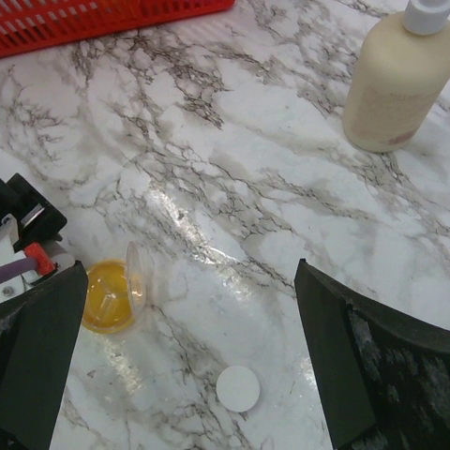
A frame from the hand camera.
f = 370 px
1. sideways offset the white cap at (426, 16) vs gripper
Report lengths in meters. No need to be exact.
Just about 0.17 m to the right.
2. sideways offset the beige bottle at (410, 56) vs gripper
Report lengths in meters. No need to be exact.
Just about 0.17 m to the right.
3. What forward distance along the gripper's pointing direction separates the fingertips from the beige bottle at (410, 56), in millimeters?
205 mm more.
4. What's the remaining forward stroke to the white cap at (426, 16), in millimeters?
207 mm in the pointing direction.
